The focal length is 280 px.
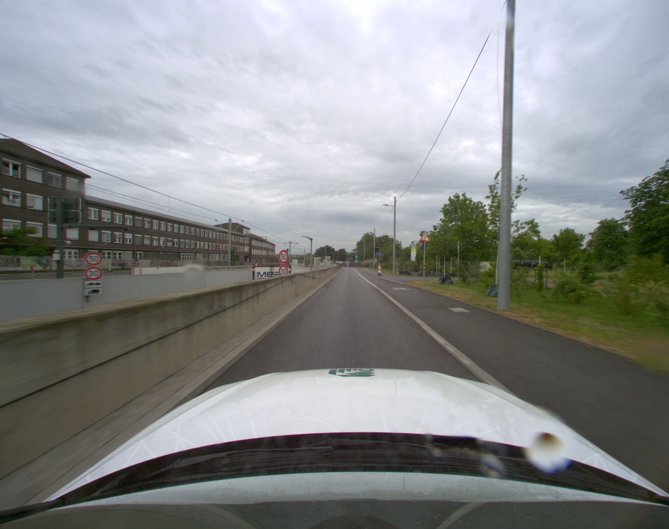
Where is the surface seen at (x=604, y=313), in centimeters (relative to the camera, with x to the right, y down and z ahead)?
(803, 142, 791)

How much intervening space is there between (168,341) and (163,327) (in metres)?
0.21

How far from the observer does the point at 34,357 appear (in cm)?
213

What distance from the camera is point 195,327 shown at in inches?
168

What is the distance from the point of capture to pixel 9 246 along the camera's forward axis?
38166mm

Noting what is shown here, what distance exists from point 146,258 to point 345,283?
61146 mm

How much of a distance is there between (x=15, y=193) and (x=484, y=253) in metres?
76.1

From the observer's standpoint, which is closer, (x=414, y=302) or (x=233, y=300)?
(x=233, y=300)

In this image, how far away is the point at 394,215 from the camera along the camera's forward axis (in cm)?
3977

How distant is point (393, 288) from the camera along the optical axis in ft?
52.9

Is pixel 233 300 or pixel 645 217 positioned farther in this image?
pixel 645 217

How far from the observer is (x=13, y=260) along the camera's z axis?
36274 mm

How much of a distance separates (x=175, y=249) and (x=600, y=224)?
106929mm

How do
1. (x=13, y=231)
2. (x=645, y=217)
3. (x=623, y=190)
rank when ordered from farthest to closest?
(x=13, y=231), (x=623, y=190), (x=645, y=217)

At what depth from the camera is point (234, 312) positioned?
5.68 metres

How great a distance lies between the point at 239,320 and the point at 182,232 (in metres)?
83.7

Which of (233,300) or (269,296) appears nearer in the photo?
(233,300)

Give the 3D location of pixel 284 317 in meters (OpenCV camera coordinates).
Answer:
(-1.37, 1.45, 7.84)

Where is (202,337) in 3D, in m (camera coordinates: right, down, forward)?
(-2.02, 1.11, 4.40)

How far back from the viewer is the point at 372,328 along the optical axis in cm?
654

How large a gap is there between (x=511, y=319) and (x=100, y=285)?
16.2 m

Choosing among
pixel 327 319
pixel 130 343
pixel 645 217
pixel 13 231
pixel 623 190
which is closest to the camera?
pixel 130 343

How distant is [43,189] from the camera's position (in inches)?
1665
